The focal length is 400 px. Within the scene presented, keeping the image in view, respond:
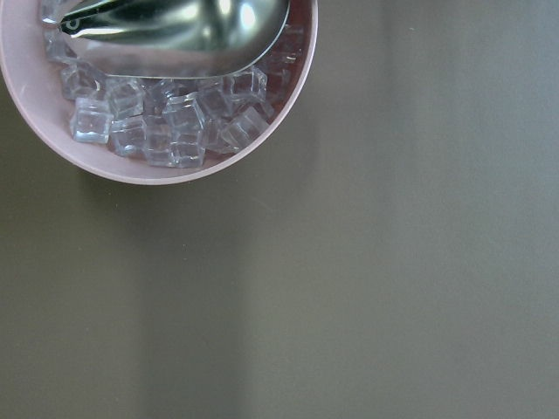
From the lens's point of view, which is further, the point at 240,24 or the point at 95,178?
the point at 95,178

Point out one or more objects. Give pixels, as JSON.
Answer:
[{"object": "pink bowl", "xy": [175, 171]}]

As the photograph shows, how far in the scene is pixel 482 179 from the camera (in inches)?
13.11

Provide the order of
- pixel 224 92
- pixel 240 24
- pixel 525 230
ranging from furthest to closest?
pixel 525 230, pixel 224 92, pixel 240 24

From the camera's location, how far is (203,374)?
342 millimetres

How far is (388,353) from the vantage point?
1.101 feet

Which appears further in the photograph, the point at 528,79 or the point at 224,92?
the point at 528,79

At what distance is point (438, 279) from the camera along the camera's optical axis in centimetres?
33.4

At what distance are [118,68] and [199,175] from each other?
0.098 metres

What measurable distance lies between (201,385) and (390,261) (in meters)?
0.191

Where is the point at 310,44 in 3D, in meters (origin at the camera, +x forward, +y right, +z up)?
(0.243, 0.018, 0.099)

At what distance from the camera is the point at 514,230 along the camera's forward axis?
33.2cm

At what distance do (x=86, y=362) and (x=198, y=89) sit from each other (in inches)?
9.87

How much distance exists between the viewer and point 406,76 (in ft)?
1.104

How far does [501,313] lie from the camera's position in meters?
0.332

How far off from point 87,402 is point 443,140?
37.5 cm

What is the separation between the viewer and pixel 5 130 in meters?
0.351

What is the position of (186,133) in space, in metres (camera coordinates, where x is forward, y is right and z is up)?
(0.289, -0.067, 0.054)
